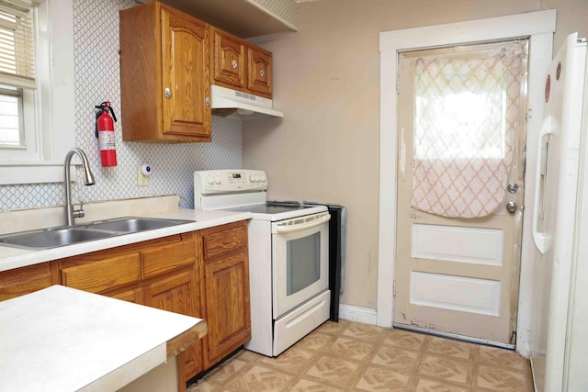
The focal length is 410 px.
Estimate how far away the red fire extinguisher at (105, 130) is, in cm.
222.7
